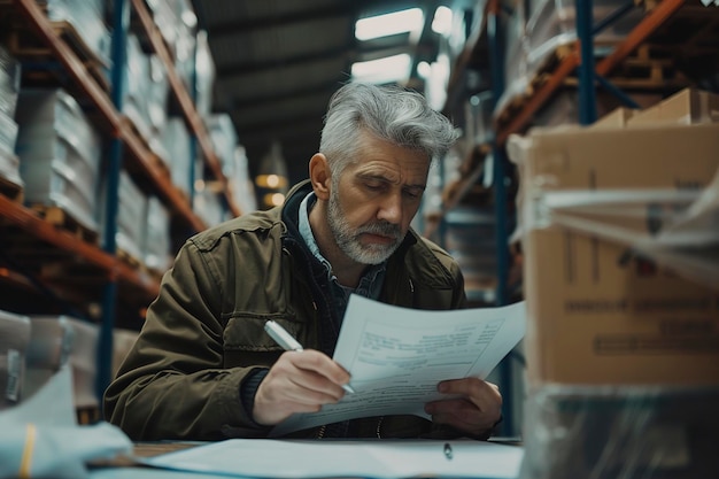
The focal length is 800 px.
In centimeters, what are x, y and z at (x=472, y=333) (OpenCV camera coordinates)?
(24, 20, 169)

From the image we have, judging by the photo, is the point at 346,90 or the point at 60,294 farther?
the point at 60,294

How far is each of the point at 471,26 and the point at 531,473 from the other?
24.0 ft

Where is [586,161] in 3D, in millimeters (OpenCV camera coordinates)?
(342, -118, 1204)

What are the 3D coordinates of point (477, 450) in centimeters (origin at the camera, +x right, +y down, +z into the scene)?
(25, 46, 172)

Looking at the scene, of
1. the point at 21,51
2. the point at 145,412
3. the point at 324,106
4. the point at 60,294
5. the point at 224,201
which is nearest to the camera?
the point at 145,412

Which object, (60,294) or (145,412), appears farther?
(60,294)

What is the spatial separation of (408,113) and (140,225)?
4037mm

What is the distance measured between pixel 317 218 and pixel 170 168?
14.6ft

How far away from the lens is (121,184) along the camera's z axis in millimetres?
5531

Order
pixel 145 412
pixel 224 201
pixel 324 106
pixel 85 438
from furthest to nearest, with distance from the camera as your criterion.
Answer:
pixel 324 106
pixel 224 201
pixel 145 412
pixel 85 438

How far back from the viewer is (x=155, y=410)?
6.84 feet

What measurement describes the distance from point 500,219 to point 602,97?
5.42 ft

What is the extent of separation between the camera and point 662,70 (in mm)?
4312

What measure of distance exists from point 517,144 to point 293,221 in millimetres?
1475

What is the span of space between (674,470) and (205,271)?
5.21 ft

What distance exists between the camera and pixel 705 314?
118 cm

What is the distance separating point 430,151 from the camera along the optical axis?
2652mm

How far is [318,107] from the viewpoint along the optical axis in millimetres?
16375

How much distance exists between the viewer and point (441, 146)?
8.91 feet

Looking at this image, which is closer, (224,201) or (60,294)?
(60,294)

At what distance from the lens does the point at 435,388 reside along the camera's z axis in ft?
6.35

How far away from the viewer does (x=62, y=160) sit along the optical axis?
14.1ft
